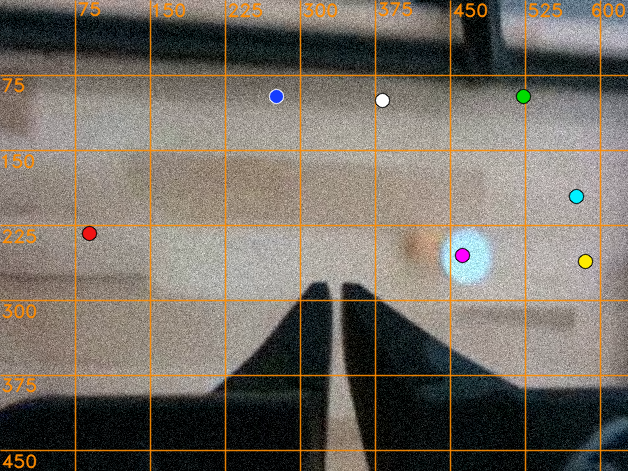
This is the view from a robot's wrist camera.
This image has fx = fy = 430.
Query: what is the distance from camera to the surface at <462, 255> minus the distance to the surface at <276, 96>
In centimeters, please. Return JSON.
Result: {"answer_cm": -4.6}
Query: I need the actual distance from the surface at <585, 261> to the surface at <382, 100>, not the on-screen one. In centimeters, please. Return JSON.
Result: {"answer_cm": 16.7}
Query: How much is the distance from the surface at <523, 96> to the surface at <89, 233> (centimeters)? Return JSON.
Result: {"answer_cm": 27.9}
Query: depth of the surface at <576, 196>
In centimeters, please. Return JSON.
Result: {"answer_cm": 27.4}
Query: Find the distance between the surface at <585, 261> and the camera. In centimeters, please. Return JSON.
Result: {"answer_cm": 27.8}
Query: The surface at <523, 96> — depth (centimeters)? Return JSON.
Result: {"answer_cm": 26.6}
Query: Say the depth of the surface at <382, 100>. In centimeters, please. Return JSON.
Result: {"answer_cm": 26.0}
